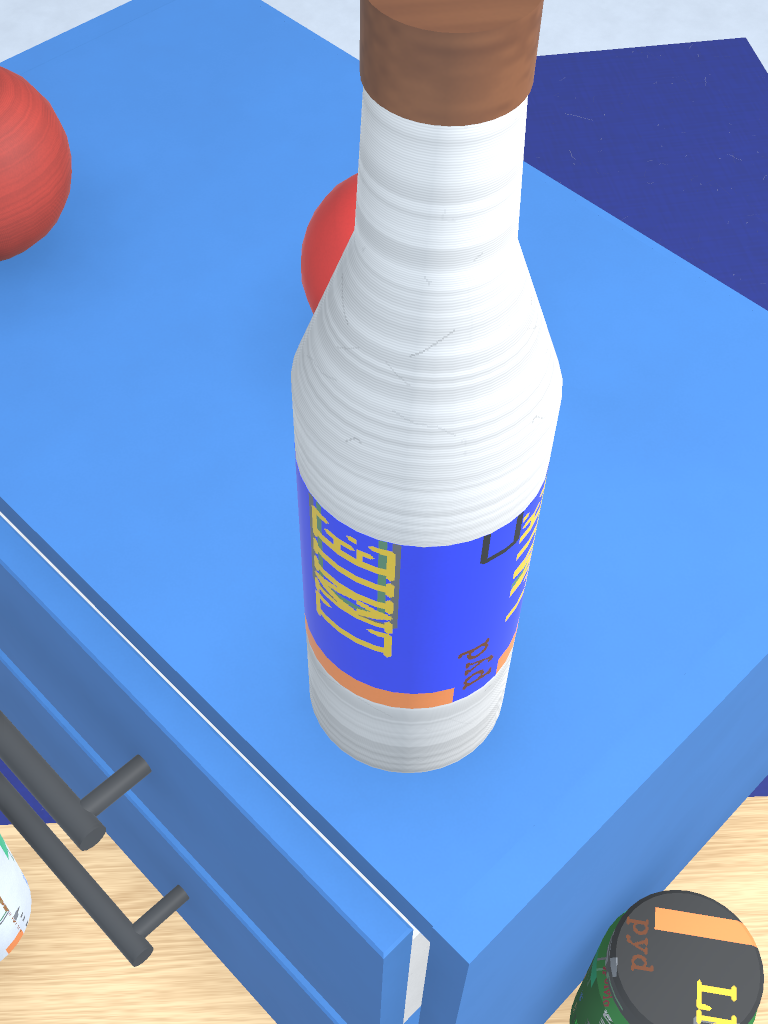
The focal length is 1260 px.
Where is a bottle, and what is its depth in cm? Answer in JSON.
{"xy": [426, 394], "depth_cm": 24.8}
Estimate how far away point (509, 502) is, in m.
0.275
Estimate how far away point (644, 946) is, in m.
0.501
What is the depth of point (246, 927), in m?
0.485
